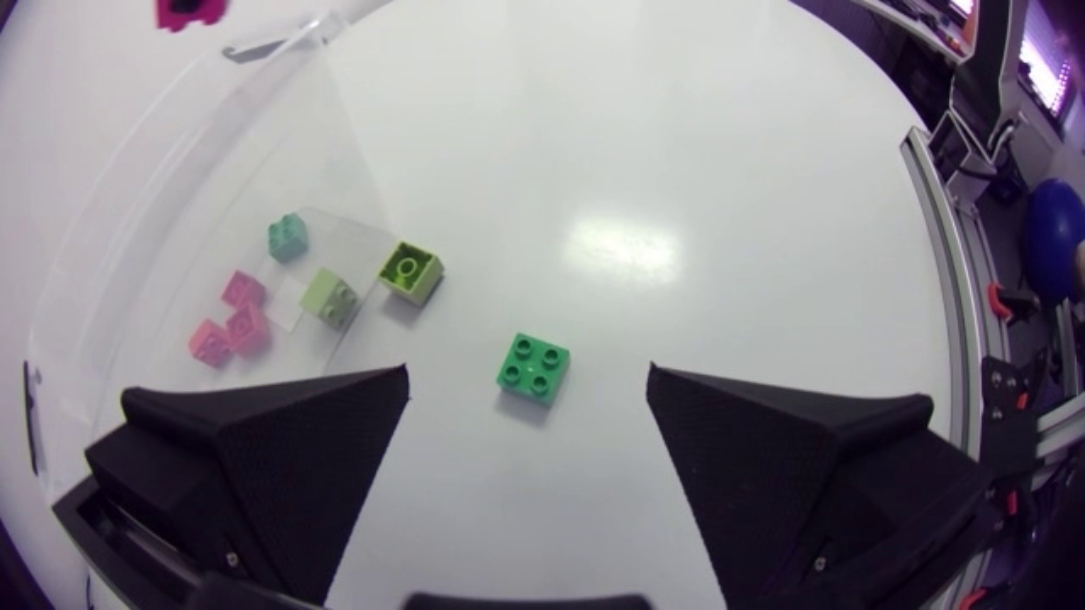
I'm wondering whether the bright green four-stud square brick seen at [533, 368] is less wide than 0.015 m. Reply YES or NO. NO.
distance from the pale green brick seen at [328, 300] to the teal brick seen at [285, 238]? 0.064 m
I want to know how far the bright green four-stud square brick seen at [533, 368] is from the camera. Around 0.205 m.
Camera-wise, the white bench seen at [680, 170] or the teal brick seen at [285, 238], which is closer? The teal brick is nearer.
